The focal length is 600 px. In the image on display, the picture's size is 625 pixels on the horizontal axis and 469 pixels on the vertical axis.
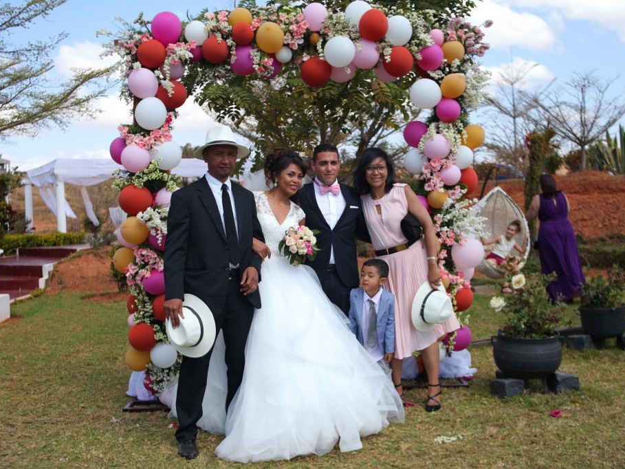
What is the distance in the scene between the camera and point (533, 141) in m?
15.1

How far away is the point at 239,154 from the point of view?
499cm

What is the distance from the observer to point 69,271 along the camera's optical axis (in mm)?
15190

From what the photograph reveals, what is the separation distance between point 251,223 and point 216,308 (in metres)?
0.73

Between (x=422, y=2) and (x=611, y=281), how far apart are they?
15.6ft

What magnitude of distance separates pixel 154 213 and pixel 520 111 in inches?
723

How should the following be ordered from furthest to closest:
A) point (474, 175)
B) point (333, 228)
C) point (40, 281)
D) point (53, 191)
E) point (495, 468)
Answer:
point (53, 191), point (40, 281), point (474, 175), point (333, 228), point (495, 468)

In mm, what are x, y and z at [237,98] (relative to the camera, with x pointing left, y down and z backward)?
(842, -1527, -6783)

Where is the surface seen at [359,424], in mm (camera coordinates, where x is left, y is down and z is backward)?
(-359, 1436, -4558)

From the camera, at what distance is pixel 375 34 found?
5.89 metres

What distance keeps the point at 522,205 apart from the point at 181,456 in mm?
17933

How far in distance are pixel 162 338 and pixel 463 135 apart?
142 inches

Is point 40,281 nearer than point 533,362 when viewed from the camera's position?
No

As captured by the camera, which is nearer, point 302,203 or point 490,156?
point 302,203

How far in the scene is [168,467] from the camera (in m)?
4.24

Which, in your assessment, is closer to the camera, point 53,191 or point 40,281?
point 40,281

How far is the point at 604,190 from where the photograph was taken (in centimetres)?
1880

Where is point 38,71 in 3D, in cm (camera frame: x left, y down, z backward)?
(646, -383, -1422)

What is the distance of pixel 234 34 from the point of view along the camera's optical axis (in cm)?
591

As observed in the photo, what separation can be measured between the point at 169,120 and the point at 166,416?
2.78 metres

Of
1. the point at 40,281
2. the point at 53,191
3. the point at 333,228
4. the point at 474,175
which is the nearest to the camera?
the point at 333,228

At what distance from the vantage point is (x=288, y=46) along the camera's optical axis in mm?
6133

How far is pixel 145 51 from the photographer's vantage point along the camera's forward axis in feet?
18.1
